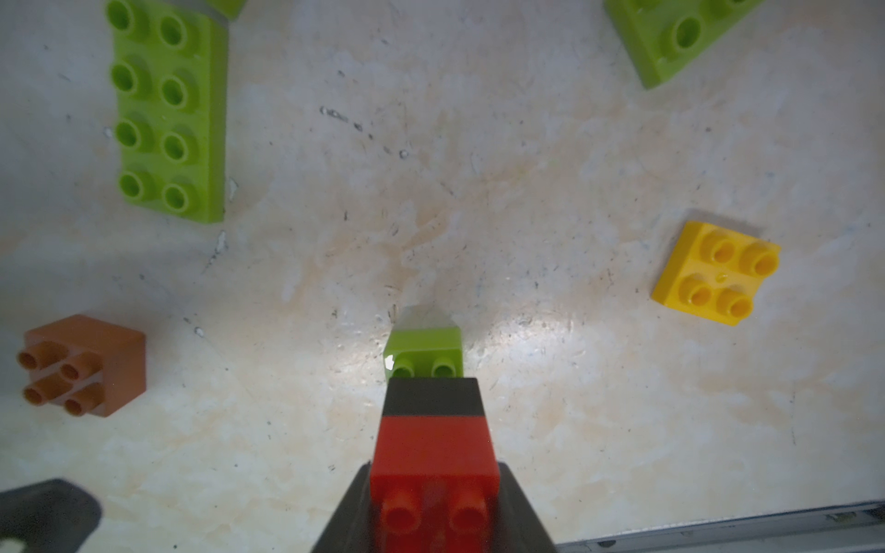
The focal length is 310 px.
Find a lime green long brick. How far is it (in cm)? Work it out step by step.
Pixel: (425, 354)
Endpoints: (383, 354), (462, 351)
Span in pixels = √((462 - 383)² + (354 - 351)²) = 79 px
Actual span ≈ 3.1 cm
Depth = focal length × actual span / span in pixels = 310 × 3.1 / 79 = 12.2 cm
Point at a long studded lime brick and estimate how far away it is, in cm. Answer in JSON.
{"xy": [170, 43], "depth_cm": 10.1}
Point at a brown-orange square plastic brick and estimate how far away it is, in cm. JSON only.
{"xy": [81, 358], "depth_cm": 12.8}
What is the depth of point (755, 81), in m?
0.108
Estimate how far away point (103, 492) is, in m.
0.176
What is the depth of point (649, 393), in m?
0.147
